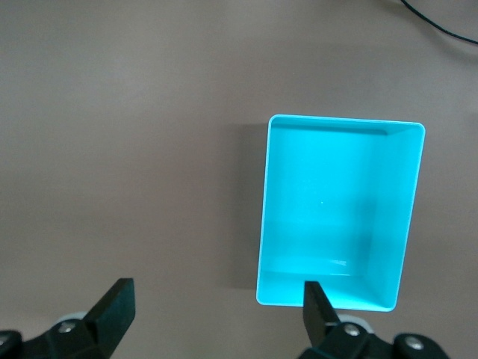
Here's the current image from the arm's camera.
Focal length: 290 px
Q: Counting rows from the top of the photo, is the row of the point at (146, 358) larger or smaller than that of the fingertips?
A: The row number is larger for the point at (146, 358).
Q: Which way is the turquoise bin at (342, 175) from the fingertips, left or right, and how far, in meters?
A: Maybe 0.209 m to the right.
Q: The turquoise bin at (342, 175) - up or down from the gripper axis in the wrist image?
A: Up.
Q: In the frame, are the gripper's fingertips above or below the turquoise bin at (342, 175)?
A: The gripper's fingertips appear below the turquoise bin at (342, 175) in the frame.
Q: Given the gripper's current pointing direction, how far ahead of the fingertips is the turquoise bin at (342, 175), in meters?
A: Roughly 0.392 m ahead of the tips.
